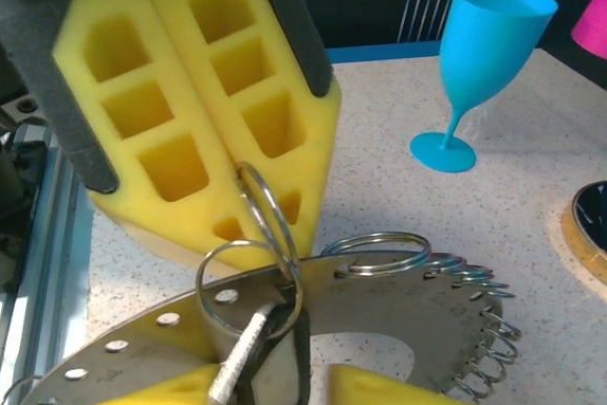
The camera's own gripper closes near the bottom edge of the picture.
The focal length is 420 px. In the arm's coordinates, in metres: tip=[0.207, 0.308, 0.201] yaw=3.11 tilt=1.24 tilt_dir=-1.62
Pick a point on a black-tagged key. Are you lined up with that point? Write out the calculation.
Black-tagged key: pixel (274, 381)
Spot straight below the gripper: (276, 385)
Gap right in the image ≈ -0.001 m
Gap up in the image ≈ -0.003 m
Image right, in the arm's axes = (cos(yaw), sin(yaw)) = (cos(3.11), sin(3.11)) = (-1.000, 0.032)
Image up, in the arm's axes = (-sin(yaw), cos(yaw)) = (-0.032, -1.000)
Move = gap right × image right + gap up × image up = -0.001 × (-1.000, 0.032) + (-0.003) × (-0.032, -1.000) = (0.001, 0.003) m
Target = tip + move = (0.207, 0.308) + (0.001, 0.003) = (0.208, 0.311) m
Distance to move = √(0.001² + 0.003²) = 0.003 m
Lined up (within 0.02 m)? 0.003 < 0.02, so yes
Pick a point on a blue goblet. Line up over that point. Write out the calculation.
Blue goblet: pixel (497, 20)
Spot straight below the gripper: (276, 385)
Gap right in the image ≈ 0.183 m
Gap up in the image ≈ 0.313 m
Image right, in the arm's axes = (cos(yaw), sin(yaw)) = (cos(3.11), sin(3.11)) = (-1.000, 0.032)
Image up, in the arm's axes = (-sin(yaw), cos(yaw)) = (-0.032, -1.000)
Move = gap right × image right + gap up × image up = 0.183 × (-1.000, 0.032) + 0.313 × (-0.032, -1.000) = (-0.193, -0.307) m
Target = tip + move = (0.207, 0.308) + (-0.193, -0.307) = (0.014, 0.001) m
Distance to move = √((-0.193)² + (-0.307)²) = 0.363 m
Lined up before moving (within 0.02 m)? 0.363 ≥ 0.02, so no
